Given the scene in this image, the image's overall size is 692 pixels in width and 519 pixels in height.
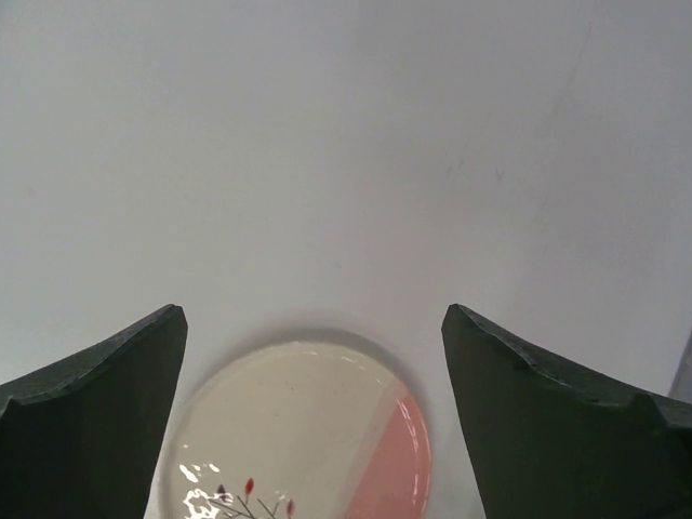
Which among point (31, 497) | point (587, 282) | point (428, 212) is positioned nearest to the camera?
point (31, 497)

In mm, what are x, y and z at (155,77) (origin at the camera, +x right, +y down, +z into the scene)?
(-142, -135, 337)

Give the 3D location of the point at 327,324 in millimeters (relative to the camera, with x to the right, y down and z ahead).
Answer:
(-16, 52, 369)

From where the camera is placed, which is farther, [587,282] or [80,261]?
[587,282]

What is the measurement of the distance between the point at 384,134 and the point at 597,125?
0.207 metres

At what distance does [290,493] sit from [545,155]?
355 mm

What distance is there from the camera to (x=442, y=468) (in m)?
0.393

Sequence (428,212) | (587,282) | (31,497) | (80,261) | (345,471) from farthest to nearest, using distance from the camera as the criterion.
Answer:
(587,282), (428,212), (345,471), (80,261), (31,497)

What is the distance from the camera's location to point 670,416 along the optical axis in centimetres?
6.7

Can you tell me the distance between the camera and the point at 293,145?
0.364m

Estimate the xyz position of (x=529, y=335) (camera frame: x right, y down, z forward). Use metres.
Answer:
(0.159, 0.066, 0.416)

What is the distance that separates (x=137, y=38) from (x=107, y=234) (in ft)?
0.480

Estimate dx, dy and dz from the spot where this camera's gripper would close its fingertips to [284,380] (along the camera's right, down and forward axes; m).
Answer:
(-0.036, 0.074, 0.201)

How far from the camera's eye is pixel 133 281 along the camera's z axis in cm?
33.1

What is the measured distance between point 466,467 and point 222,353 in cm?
22.8

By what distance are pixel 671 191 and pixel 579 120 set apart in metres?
0.120

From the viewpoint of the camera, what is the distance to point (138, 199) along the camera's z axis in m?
0.333

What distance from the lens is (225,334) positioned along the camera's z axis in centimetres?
34.8

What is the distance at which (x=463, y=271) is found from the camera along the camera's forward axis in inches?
15.74

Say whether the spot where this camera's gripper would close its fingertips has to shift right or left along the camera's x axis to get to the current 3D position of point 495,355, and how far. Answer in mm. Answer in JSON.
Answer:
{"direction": "right", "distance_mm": 44}

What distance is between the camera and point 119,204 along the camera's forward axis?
329 millimetres

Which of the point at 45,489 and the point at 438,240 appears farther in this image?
the point at 438,240

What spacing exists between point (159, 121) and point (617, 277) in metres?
0.419

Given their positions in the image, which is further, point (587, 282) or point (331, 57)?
point (587, 282)

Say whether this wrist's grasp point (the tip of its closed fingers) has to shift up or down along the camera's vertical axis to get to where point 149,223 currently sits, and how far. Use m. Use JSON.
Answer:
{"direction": "up", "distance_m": 0.044}

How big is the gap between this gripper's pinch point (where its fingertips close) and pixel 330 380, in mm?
224

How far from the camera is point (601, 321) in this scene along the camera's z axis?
0.435 meters
